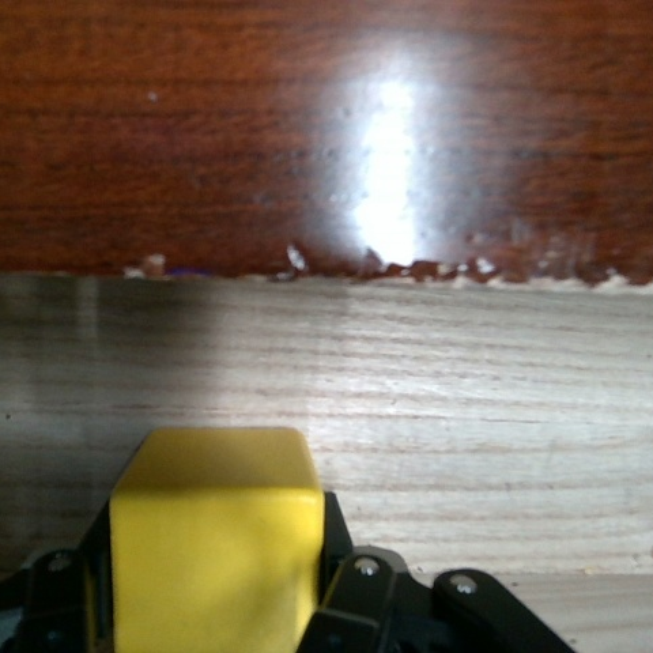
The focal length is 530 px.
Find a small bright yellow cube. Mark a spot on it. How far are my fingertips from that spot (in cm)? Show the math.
Where the fingertips would meet: pixel (228, 520), depth ≈ 16.4 cm
Small bright yellow cube: pixel (215, 509), depth ≈ 12.1 cm
Forward = object depth - fingertip depth = 12.1 - 16.4 = -4.3 cm
Right of the fingertips ≈ 0.0 cm
Down from the fingertips ≈ -1.8 cm
Total distance = √(forward² + right² + down²) = √((-4.3)² + 0.0² + (-1.8)²) = 4.7 cm
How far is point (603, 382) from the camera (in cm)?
17.5
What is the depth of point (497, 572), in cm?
18.0
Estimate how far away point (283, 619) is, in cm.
12.5
